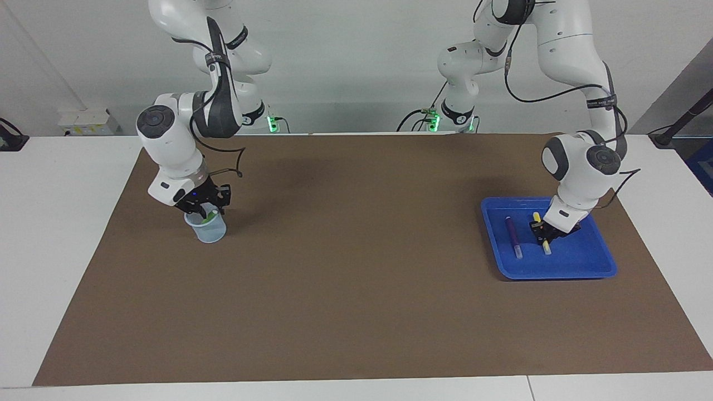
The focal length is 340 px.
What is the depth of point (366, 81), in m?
1.80
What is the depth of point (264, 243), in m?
0.99
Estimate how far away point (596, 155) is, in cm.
71.6
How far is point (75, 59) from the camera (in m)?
1.61
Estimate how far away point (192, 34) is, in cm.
71.5
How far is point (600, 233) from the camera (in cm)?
100.6
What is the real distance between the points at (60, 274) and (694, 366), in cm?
161.8
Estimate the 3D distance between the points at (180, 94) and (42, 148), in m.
0.84
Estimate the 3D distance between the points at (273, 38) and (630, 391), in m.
1.76
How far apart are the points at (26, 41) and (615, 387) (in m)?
2.48
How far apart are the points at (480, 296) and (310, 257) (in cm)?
47.1
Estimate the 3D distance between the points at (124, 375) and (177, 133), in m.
0.58
